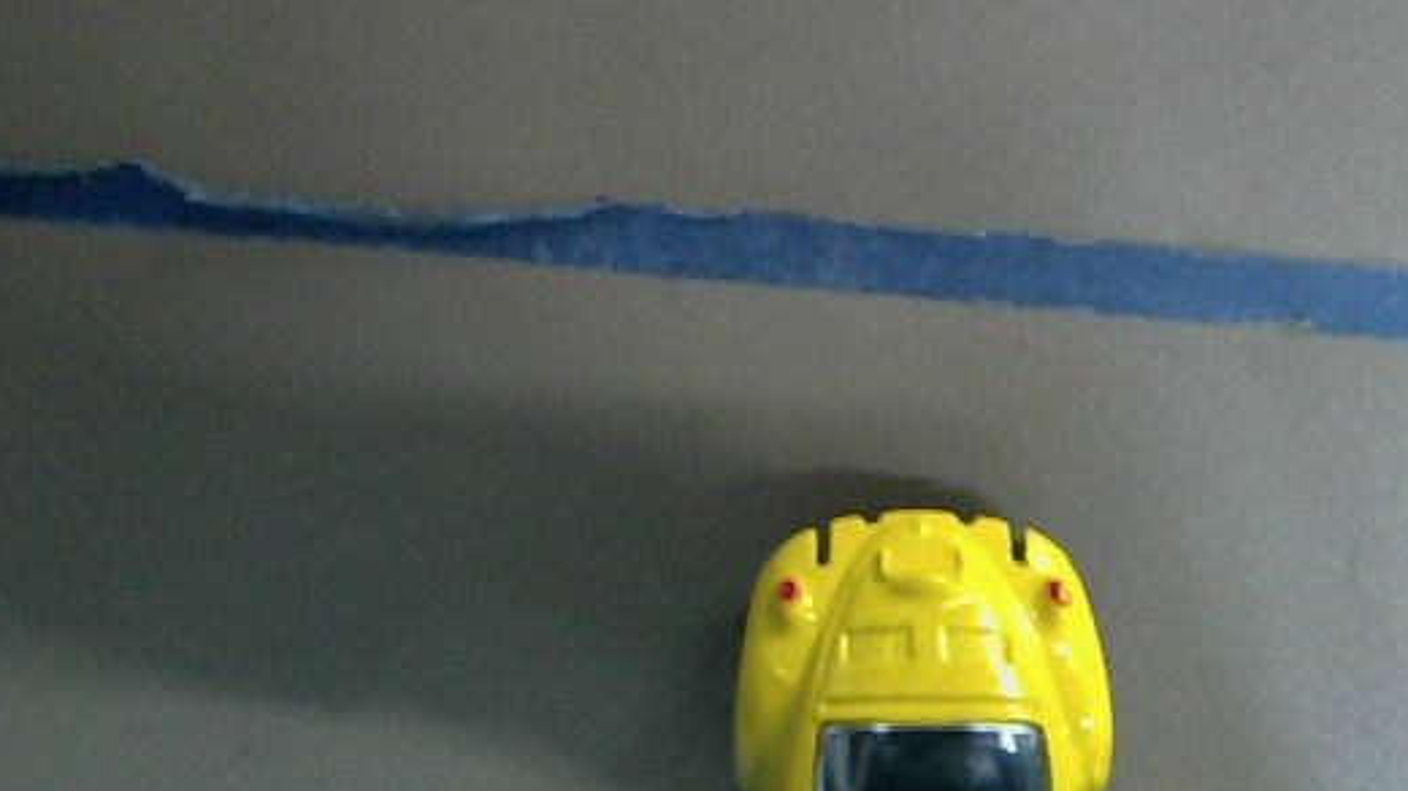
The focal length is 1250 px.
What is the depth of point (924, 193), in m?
0.17
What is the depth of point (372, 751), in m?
0.18
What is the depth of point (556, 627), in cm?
17.7
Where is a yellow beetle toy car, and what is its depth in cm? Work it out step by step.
Pixel: (924, 708)
Edge pixels: (740, 686), (1108, 686)
Size in the image = 1108 - 740 = 368 px
True size ≈ 4.5 cm
Depth = focal length · true size / size in the image = 1250 · 4.5 / 368 = 15.3 cm
